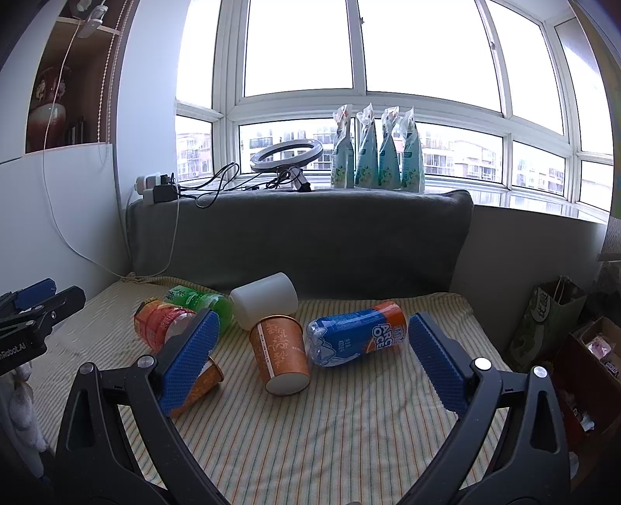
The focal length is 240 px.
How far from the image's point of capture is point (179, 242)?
48.8cm

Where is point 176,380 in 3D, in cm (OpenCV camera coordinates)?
(-4.9, 4.9, 6.6)

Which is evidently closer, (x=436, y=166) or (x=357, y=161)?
(x=357, y=161)

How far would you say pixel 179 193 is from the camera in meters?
0.512

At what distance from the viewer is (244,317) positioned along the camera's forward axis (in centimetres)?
33.2

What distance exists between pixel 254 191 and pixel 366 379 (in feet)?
1.332

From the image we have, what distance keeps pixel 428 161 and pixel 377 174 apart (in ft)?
2.356

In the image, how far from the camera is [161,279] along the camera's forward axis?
50.1cm

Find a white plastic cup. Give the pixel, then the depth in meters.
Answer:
[264,299], 0.346 meters

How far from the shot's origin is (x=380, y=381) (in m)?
0.248

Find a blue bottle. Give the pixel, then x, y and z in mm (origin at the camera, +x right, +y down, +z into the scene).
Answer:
[357,336], at (55, 109, 268)

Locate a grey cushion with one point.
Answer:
(303,241)

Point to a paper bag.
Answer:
(543,323)

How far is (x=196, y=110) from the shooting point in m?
0.840

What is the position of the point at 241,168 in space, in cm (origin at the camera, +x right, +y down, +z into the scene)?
(-38.7, -42.3, 123.6)

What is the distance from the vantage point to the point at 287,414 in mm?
213

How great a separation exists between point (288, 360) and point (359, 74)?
4.071ft

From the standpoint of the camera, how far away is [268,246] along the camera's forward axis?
470 mm

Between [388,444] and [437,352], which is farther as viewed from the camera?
[388,444]

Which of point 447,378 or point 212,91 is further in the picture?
point 212,91

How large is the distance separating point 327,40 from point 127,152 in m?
1.095
